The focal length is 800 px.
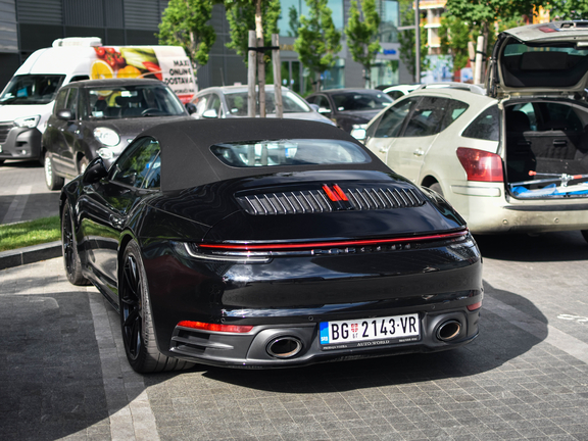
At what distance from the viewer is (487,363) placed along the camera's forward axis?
4.78 meters

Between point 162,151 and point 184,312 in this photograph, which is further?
point 162,151

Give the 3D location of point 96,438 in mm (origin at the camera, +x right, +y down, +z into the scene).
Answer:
(-921, 1017, 3746)

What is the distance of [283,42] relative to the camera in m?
50.9

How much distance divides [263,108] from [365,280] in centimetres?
867

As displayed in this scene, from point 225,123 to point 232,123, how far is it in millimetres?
49

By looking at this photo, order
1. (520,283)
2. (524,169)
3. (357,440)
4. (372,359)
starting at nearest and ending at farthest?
(357,440), (372,359), (520,283), (524,169)

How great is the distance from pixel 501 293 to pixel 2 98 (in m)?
15.0

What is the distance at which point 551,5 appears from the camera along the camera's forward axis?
28006mm

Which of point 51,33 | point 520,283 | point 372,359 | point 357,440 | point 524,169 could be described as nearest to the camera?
point 357,440

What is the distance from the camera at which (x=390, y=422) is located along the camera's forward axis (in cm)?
389

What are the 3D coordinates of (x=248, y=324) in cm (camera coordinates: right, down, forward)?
(-22, 50, 389)

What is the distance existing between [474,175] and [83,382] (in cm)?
432

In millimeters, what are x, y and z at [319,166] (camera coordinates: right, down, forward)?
(152, -325, 4866)

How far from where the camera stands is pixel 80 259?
6374 mm

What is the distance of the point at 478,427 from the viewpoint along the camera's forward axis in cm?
382

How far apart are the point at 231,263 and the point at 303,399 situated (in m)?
0.88

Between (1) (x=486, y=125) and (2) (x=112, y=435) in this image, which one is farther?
(1) (x=486, y=125)

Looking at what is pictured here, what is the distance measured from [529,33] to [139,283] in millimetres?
4739

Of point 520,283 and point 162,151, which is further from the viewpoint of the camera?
point 520,283

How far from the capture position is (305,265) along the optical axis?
389 cm

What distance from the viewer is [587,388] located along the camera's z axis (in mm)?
4345

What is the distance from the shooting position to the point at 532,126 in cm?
869
